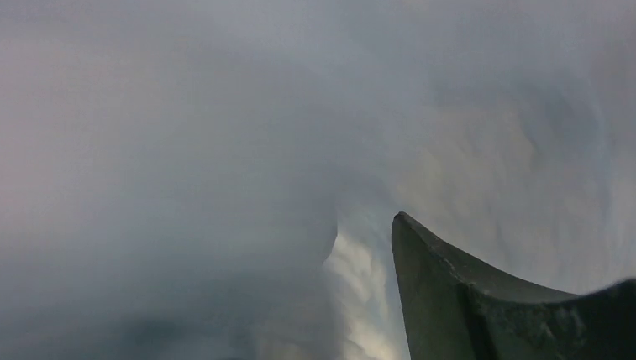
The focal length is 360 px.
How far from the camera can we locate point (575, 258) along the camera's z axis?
6.60 inches

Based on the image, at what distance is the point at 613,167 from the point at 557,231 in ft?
0.126

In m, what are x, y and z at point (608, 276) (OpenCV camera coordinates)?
(0.132, 0.044, 0.159)

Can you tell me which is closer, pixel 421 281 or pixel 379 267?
pixel 421 281

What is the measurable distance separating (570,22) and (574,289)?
0.136 m

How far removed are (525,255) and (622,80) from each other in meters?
0.095

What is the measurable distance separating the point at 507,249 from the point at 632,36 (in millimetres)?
117

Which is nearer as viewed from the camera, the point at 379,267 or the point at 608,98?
the point at 608,98

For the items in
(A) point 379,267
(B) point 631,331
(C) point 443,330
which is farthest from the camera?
(A) point 379,267

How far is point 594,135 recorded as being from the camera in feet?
0.554

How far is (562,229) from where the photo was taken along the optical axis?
171 mm

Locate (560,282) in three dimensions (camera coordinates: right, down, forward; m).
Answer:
(0.118, 0.050, 0.171)

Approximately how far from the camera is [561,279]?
0.559ft

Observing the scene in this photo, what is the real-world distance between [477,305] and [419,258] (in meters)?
0.040

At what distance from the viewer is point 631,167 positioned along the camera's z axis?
157 millimetres

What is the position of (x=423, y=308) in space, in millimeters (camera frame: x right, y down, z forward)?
(29, 35, 98)

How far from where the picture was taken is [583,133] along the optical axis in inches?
6.80

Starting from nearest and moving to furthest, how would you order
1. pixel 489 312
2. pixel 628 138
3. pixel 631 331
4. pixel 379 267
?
pixel 631 331 < pixel 489 312 < pixel 628 138 < pixel 379 267

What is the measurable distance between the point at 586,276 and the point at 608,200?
0.037 m

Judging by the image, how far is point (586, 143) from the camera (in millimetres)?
171

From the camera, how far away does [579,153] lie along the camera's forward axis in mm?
173

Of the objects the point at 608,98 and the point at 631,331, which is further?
the point at 608,98

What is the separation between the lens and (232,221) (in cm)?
22.6
